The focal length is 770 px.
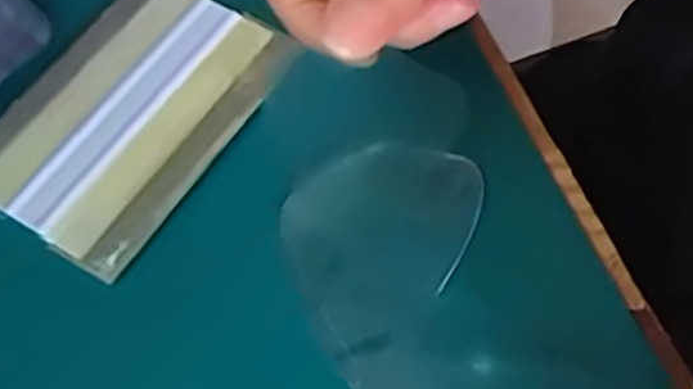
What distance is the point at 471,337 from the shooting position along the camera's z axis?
0.233m

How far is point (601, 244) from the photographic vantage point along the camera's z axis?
234 mm

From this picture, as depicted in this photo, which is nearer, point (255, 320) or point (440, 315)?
point (440, 315)

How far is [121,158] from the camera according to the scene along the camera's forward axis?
0.281 meters

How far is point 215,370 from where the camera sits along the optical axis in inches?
33.09

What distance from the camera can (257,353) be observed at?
85.7 cm

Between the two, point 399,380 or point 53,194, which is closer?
point 399,380

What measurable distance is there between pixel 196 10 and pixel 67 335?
52.9cm

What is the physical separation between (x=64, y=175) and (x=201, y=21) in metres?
0.071

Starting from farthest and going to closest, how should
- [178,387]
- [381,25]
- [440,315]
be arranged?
[178,387], [440,315], [381,25]

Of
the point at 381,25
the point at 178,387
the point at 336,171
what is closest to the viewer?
the point at 381,25

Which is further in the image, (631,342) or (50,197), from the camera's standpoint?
(50,197)

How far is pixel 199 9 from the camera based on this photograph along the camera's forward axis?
301 mm

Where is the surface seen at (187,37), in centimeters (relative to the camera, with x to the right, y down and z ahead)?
(-5.3, -5.6, 29.7)

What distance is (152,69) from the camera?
29.3cm

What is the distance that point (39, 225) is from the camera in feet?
0.911

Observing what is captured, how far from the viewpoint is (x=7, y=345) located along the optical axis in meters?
0.728

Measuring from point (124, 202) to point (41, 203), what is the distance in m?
0.026

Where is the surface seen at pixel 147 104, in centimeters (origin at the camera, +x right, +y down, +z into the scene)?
(-6.4, -3.1, 28.8)

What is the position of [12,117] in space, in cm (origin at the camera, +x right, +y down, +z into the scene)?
(-11.0, -2.6, 30.0)

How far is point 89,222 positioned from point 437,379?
0.123 metres

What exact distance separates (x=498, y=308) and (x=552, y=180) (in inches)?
1.83

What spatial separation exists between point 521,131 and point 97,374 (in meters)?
0.626
